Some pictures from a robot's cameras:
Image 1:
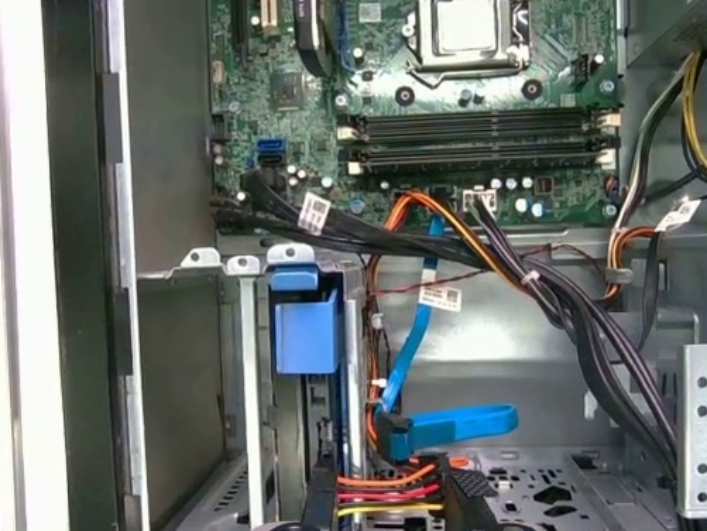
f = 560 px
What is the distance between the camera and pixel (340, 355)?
22.0 cm
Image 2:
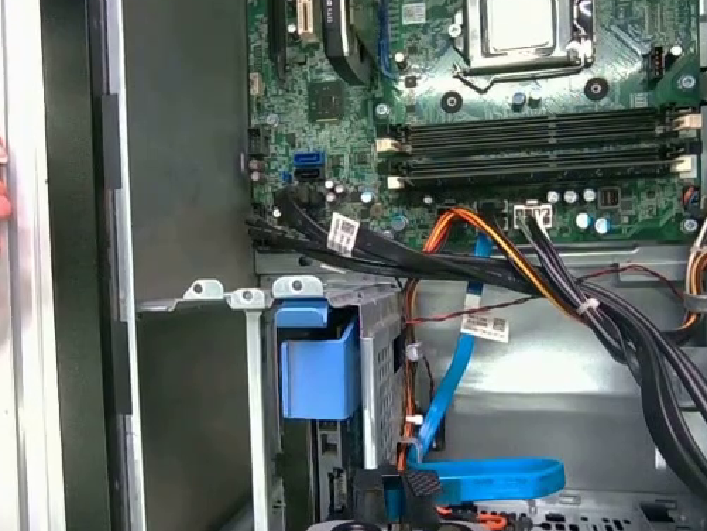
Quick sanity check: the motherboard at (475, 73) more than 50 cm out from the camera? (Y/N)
N
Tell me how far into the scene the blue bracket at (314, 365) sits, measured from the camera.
18.6 cm
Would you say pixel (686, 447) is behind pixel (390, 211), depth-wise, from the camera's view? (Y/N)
N
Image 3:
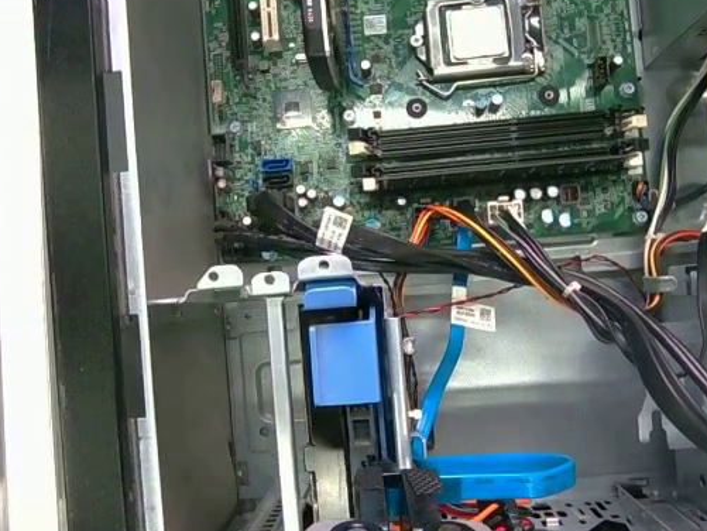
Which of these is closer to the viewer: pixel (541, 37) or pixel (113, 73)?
Pixel (113, 73)
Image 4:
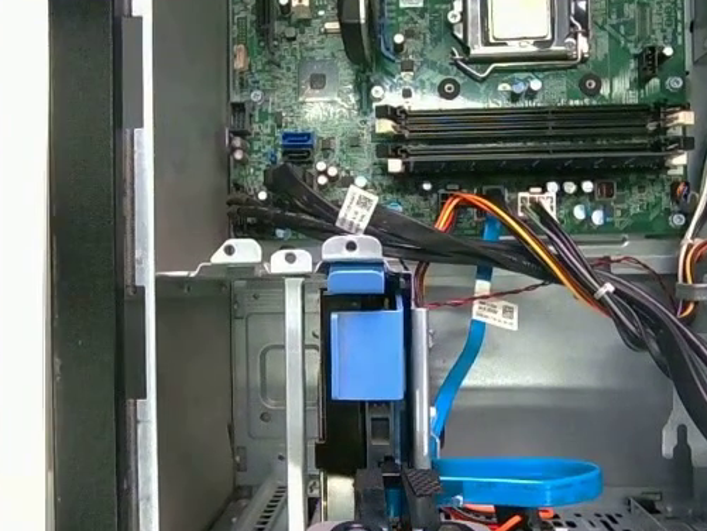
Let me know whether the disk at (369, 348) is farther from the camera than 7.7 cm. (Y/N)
Y
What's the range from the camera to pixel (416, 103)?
30.9 cm
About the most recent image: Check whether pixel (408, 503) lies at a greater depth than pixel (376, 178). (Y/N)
N
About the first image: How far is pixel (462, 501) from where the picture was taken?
13.2 cm
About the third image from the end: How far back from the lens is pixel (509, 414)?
32.6 cm
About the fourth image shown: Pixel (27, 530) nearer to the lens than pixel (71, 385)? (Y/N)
N
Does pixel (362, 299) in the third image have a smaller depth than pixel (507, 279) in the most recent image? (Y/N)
Y
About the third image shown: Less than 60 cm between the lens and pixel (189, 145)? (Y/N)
Y
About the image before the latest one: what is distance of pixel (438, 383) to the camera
27.2 cm
